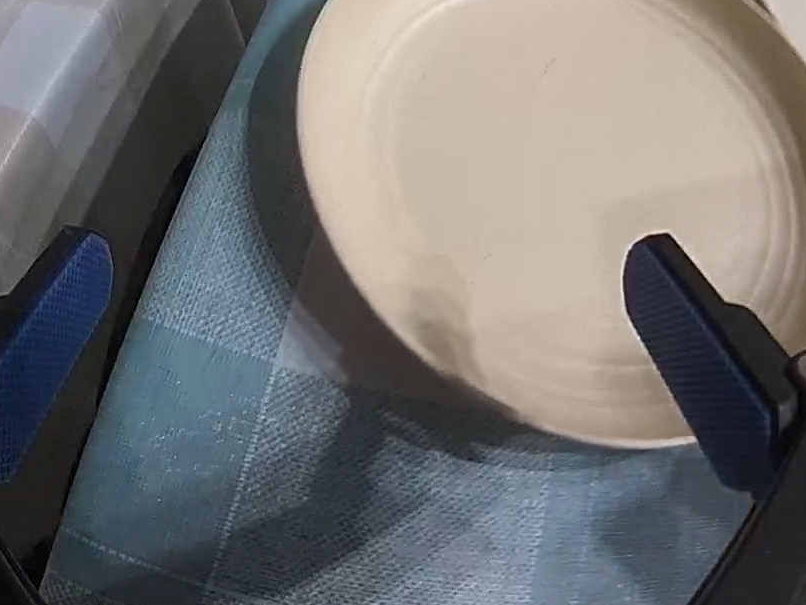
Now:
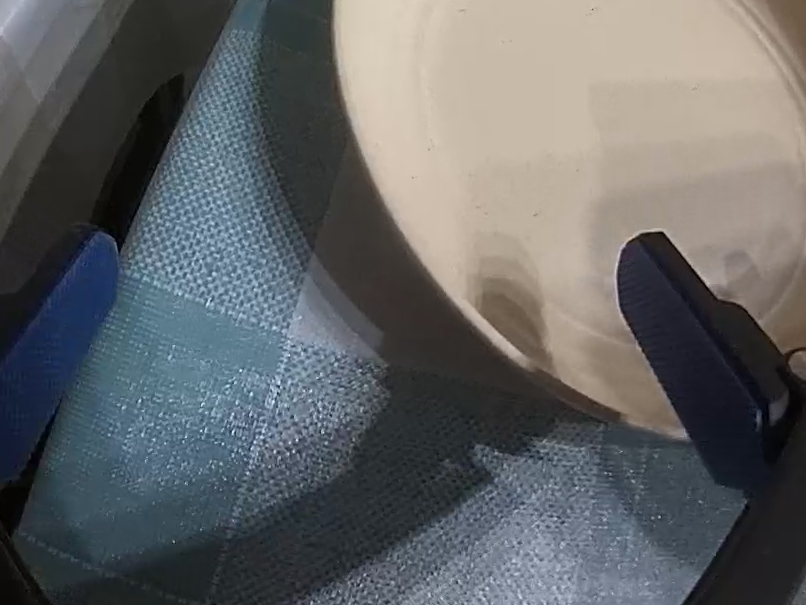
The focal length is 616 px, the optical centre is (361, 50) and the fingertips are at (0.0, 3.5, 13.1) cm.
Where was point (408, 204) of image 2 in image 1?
[366, 252]
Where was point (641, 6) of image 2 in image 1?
[598, 53]
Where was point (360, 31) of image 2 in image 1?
[324, 111]
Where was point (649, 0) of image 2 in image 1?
[606, 47]
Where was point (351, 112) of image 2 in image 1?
[315, 185]
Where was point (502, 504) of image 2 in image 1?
[468, 505]
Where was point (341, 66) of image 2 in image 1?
[306, 145]
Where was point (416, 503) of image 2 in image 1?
[387, 502]
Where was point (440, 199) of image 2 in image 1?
[397, 253]
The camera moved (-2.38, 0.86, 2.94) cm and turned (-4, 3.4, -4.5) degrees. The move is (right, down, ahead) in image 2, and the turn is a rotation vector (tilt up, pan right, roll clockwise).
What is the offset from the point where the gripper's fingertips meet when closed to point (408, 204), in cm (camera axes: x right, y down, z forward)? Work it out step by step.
Match in image 1: (366, 252)
Lens distortion: small
Corrected for the turn = (366, 252) rotated by (4, -3.4, 4.5) degrees = (316, 204)
Parallax in x = 316 − 408 = -92 px
Pixels from centre = 316 − 361 = -45 px
Depth = (focal length × move right − pixels from centre × move ahead) ÷ parallax = (616 × (-2.38) − (-45) × 2.94) ÷ (-92) = (-1466.08 − (-132.3)) ÷ (-92) = -1333.78 ÷ (-92) = 14.5 cm
Right of the camera = (x − centre x) × depth ÷ focal length = (408 − 361) × 14.5 ÷ 616 = 1.1 cm
Down from the camera = (y − centre y) × depth ÷ focal length = (204 − 50) × 14.5 ÷ 616 = 3.6 cm
From the fingertips = (right, down, depth) − fingertips = (1.1, 3.6, 14.5) − (0.0, 3.5, 13.1) = (1.1, 0.1, 1.4) cm
If I closed now, would that point be between the fingertips? maybe
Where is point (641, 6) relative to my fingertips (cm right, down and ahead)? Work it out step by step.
Match in image 1: (598, 53)
Lens distortion: too large to triangulate
Depth ≈ 22.4 cm
Right of the camera ≈ 11.0 cm
Down from the camera ≈ -1.7 cm
From the fingertips = (right, down, depth) − fingertips = (11.0, -1.7, 22.4) − (0.0, 3.5, 13.1) = (11.0, -5.2, 9.3) cm
If I closed now, would that point be between the fingertips? no
